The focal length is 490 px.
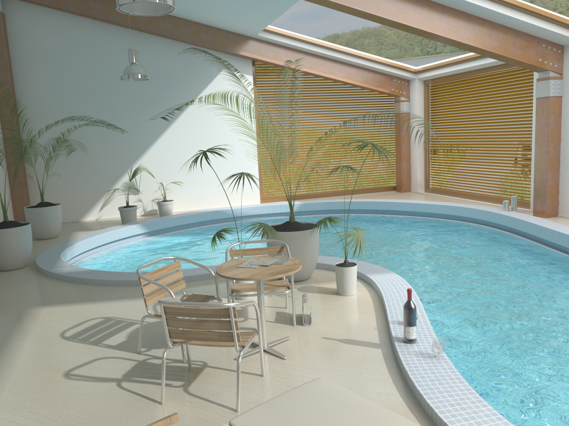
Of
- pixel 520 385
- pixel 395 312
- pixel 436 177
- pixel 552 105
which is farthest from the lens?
pixel 436 177

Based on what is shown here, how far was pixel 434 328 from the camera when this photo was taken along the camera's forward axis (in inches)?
197

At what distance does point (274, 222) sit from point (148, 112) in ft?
13.1

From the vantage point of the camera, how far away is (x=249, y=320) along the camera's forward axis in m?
4.78

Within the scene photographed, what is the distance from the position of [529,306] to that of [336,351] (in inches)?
107

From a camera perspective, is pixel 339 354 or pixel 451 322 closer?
pixel 339 354

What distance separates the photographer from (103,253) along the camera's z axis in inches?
366

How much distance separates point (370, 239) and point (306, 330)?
4988 millimetres

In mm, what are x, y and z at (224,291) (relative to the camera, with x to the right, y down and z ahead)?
(-702, 915, 5737)

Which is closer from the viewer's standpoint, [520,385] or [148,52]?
[520,385]

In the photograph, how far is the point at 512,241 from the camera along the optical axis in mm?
8503

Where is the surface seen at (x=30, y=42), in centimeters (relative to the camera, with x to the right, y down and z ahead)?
(-555, -373, 1079)

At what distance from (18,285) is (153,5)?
4140 mm

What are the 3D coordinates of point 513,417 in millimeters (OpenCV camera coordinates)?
(1588, 1422, 3422)

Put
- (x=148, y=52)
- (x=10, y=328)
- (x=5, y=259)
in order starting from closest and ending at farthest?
(x=10, y=328) → (x=5, y=259) → (x=148, y=52)

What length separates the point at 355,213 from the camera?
40.1ft

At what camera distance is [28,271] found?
23.5 ft

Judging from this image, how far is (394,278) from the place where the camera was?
221 inches

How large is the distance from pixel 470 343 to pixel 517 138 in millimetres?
7356

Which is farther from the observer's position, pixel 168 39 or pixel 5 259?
pixel 168 39

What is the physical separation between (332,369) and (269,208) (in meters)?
8.55

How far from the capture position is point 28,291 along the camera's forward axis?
615 centimetres

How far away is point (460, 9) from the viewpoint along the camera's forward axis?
26.0 feet
